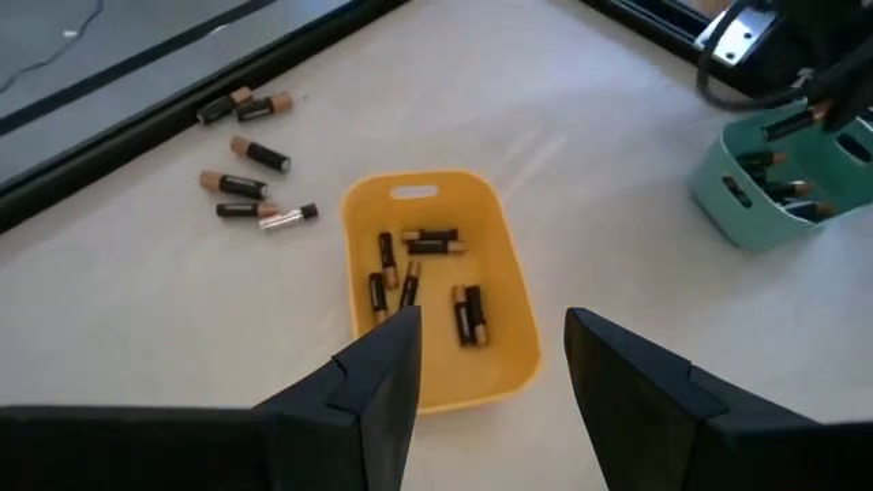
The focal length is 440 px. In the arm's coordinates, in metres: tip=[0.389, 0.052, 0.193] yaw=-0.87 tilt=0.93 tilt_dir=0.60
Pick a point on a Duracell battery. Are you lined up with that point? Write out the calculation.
Duracell battery: at (265, 156)
Going straight down, the gripper lands at: (416, 451)
Error right in the image ~ -0.129 m
Error up in the image ~ 0.211 m
Image right, in the arm's axes = (cos(yaw), sin(yaw)) = (cos(-0.87), sin(-0.87)) = (0.645, -0.764)
Image up, in the arm's axes = (-sin(yaw), cos(yaw)) = (0.764, 0.645)
Move = error right * image right + error up * image up = -0.129 * (0.645, -0.764) + 0.211 * (0.764, 0.645) = (0.078, 0.235) m
Goal = tip + move = (0.389, 0.052) + (0.078, 0.235) = (0.467, 0.287) m
Distance to move = sqrt(0.078**2 + 0.235**2) = 0.248 m
Lined up (within 0.02 m)? 0.248 >= 0.02, so no
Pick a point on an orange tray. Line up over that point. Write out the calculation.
Orange tray: at (446, 198)
Going straight down, the gripper lands at: (416, 451)
Error right in the image ~ 0.013 m
Error up in the image ~ 0.163 m
Image right, in the arm's axes = (cos(yaw), sin(yaw)) = (cos(-0.87), sin(-0.87)) = (0.645, -0.764)
Image up, in the arm's axes = (-sin(yaw), cos(yaw)) = (0.764, 0.645)
Move = error right * image right + error up * image up = 0.013 * (0.645, -0.764) + 0.163 * (0.764, 0.645) = (0.133, 0.095) m
Goal = tip + move = (0.389, 0.052) + (0.133, 0.095) = (0.522, 0.147) m
Distance to move = sqrt(0.133**2 + 0.095**2) = 0.163 m
Lined up to begin with (within 0.02 m)? 0.163 >= 0.02, so no
